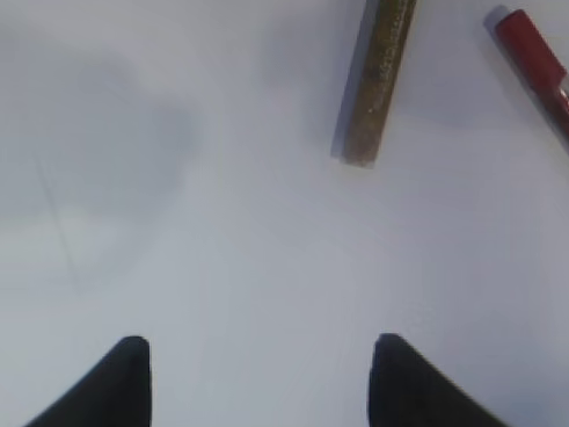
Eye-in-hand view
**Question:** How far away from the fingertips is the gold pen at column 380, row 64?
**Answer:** 145 mm.

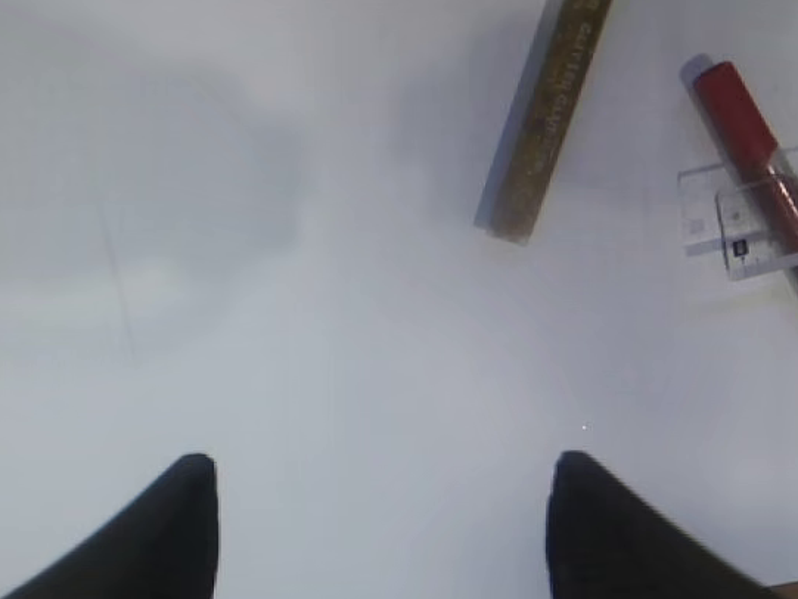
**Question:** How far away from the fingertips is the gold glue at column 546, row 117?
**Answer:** 151 mm.

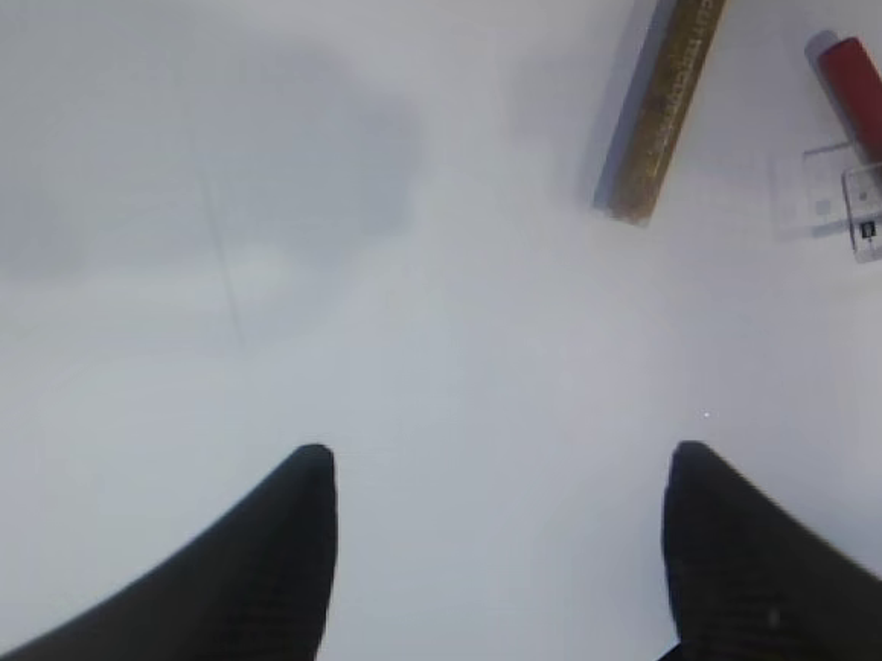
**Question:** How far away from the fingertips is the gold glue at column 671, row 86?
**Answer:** 146 mm.

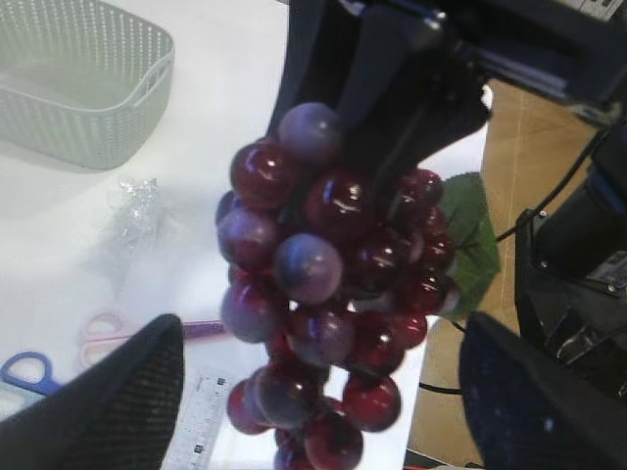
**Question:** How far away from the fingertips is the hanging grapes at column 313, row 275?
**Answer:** 19 mm.

